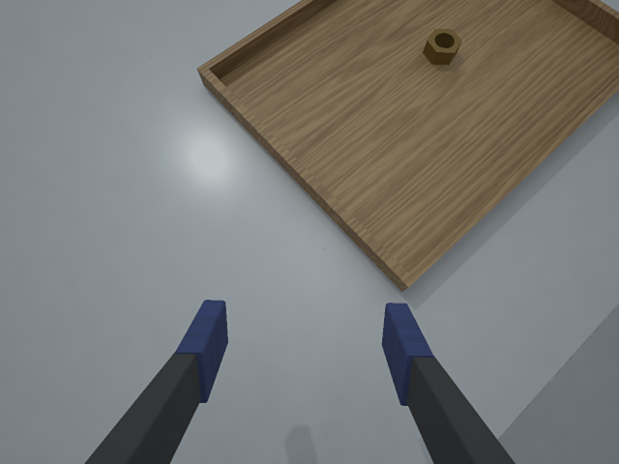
Query: The tray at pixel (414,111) vs. the nut — which is nearer the gripper?
Result: The tray.
Query: How much should the claw move across and up or down to aim at the spot at pixel (345,144)? Answer in meters.
Result: Right by 0.031 m, up by 0.066 m.
Query: Looking at the gripper, is the spot at pixel (149,256) off to its left or its right?
Result: Left.
Query: Give the sideways, vertical and forward/back distances from the fingertips to the spot at pixel (394,105). Answer in meters.
Result: Right by 0.072 m, up by 0.095 m, forward by 0.175 m.
Query: What's the remaining forward stroke to the spot at pixel (149,256)? Answer in meters.
Result: 0.102 m.
Query: How far must the end effector move forward until its tips are level with the spot at pixel (345,144)? Answer in meters.
Result: 0.153 m.
